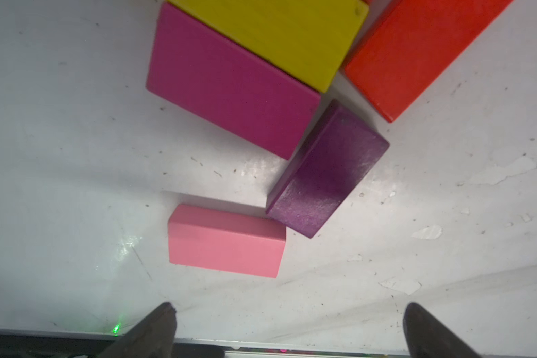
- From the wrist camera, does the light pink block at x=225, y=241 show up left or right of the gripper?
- I'm going with left.
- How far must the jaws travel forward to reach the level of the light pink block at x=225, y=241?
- The light pink block at x=225, y=241 is 0.032 meters ahead.
